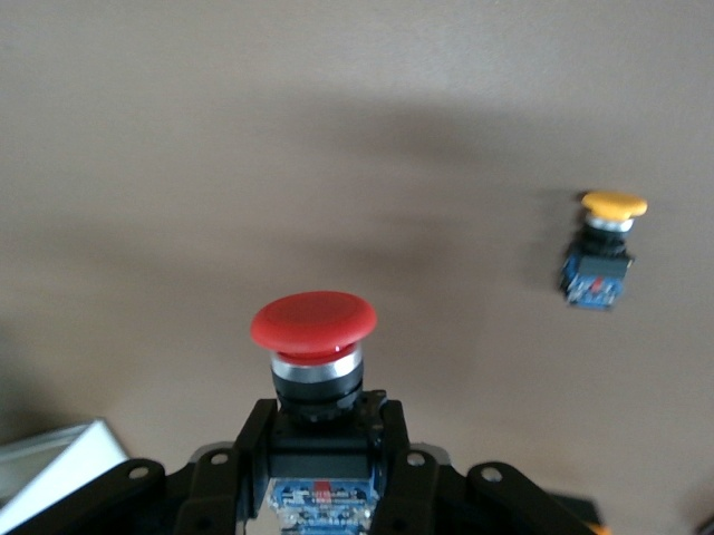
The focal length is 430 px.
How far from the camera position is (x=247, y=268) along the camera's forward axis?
374mm

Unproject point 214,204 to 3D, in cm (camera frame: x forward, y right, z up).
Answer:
(35.5, -12.0, 5.3)

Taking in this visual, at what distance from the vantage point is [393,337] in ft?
1.238

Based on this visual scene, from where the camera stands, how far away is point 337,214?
0.342 metres

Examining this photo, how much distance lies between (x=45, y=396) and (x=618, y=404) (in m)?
0.583

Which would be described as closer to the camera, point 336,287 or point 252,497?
point 252,497

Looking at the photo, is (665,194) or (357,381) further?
(665,194)

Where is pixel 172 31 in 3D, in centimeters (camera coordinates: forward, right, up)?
(30.8, -13.5, 17.1)

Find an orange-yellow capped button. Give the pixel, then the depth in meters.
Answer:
[602,251], 0.294 meters

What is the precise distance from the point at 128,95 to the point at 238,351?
0.774 ft

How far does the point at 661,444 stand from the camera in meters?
0.377

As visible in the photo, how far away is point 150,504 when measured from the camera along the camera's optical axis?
0.104 metres

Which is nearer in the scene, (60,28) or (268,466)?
(268,466)

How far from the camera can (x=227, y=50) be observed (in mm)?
307

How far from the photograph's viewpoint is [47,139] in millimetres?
356

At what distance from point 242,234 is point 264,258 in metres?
0.027

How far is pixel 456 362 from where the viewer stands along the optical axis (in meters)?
0.377

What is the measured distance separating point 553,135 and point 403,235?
5.02 inches
